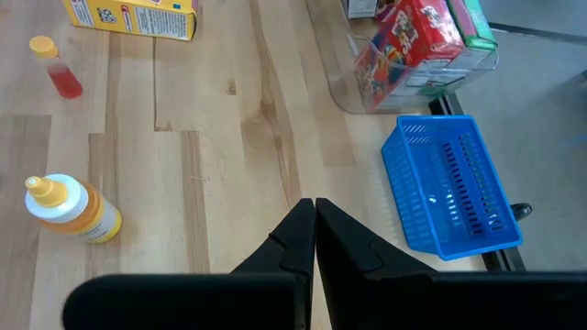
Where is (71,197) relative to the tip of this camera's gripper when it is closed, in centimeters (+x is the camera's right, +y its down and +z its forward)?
(-14.2, 0.1, 6.7)

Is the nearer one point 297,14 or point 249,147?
point 249,147

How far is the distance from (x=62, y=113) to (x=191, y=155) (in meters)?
0.124

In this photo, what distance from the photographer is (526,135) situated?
1519 mm

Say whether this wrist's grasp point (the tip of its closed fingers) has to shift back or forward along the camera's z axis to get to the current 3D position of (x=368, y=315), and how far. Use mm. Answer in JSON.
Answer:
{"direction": "back", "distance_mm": 54}

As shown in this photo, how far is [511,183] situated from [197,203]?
1.545 metres

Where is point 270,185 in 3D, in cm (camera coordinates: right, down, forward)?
(-2.3, 2.2, 31.5)

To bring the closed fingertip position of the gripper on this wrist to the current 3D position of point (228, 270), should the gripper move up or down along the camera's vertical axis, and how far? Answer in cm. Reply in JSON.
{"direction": "down", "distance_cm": 7.9}

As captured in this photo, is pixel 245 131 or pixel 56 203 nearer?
pixel 56 203

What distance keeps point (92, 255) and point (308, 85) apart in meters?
0.289

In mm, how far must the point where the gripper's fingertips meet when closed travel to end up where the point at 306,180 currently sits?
220

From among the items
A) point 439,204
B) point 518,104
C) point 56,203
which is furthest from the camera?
point 518,104

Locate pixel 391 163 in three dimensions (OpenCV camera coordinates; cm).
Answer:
(11.6, -0.2, 35.1)

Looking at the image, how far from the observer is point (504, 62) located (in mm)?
1702

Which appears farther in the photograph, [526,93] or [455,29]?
[526,93]

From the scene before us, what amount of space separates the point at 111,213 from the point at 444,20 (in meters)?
0.347

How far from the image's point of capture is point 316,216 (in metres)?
0.091

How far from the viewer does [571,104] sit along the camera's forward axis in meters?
1.749

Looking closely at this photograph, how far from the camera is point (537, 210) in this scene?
1359mm

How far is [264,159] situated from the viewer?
0.324 metres

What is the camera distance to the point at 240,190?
30.4 cm

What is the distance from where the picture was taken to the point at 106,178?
0.892 ft

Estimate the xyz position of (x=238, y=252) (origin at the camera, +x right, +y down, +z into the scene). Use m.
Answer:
(-0.051, 0.083, 0.282)

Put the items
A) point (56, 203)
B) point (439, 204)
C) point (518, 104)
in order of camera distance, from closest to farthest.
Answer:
point (56, 203) < point (439, 204) < point (518, 104)

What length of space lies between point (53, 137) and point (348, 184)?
11.67 inches

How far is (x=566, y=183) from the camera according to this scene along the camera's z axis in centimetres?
148.5

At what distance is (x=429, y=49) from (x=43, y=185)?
1.028 ft
